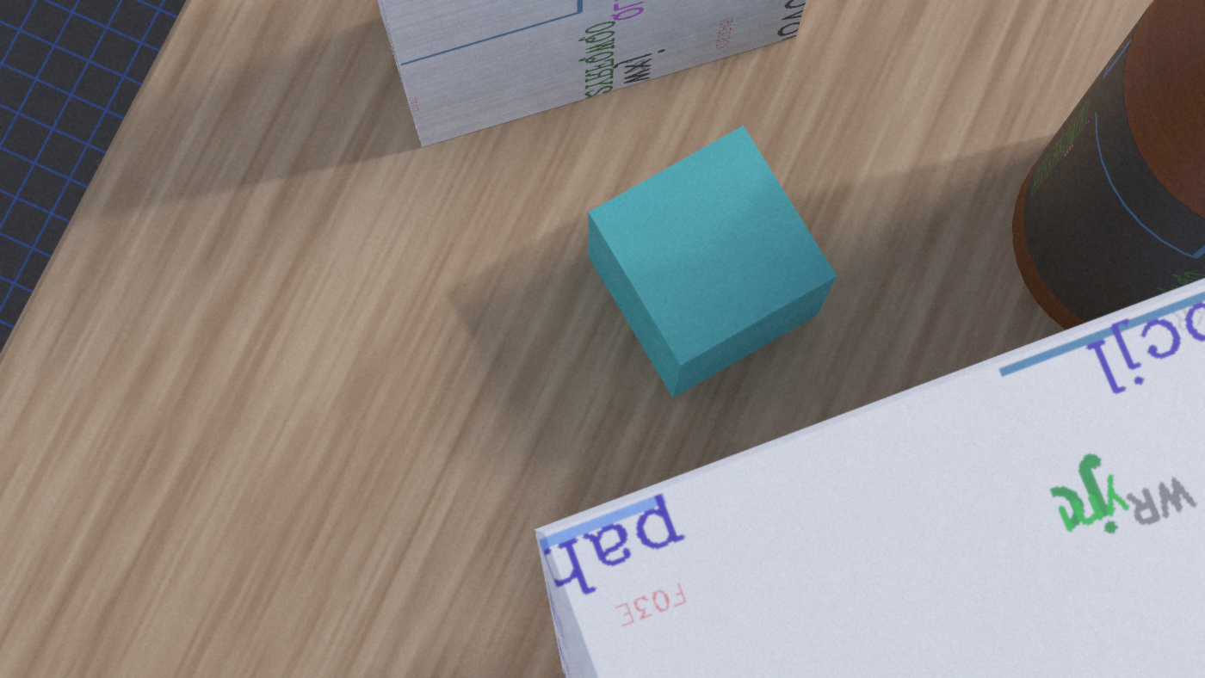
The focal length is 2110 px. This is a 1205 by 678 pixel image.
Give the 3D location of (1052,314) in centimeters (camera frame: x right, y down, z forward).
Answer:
(11.4, -0.6, 53.5)

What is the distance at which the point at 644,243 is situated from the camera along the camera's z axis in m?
0.496

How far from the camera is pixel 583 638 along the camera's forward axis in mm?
224

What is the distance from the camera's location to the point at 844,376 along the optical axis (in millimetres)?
534

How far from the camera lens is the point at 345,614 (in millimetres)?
520

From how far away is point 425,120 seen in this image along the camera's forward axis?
52.5 centimetres

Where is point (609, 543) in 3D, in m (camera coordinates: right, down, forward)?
(0.001, 0.022, 0.226)

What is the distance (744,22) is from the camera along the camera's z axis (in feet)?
1.733

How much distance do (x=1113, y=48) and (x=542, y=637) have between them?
214 millimetres

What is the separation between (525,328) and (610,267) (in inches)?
1.39

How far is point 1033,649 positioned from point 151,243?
35.9cm

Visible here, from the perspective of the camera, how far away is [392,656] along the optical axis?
51.8 cm

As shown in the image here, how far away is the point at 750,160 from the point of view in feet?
1.643

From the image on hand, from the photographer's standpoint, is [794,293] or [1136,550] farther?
[794,293]

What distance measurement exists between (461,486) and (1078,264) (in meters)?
0.160

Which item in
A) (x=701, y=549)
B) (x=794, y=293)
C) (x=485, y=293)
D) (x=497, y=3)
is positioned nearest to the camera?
(x=701, y=549)

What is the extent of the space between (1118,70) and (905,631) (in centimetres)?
24.1

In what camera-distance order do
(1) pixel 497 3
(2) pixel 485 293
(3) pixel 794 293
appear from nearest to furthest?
(1) pixel 497 3, (3) pixel 794 293, (2) pixel 485 293

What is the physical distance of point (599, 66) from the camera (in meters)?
0.526

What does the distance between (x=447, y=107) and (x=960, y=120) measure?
13.4 centimetres

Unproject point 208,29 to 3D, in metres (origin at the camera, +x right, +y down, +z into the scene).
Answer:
(-0.103, -0.081, 0.551)
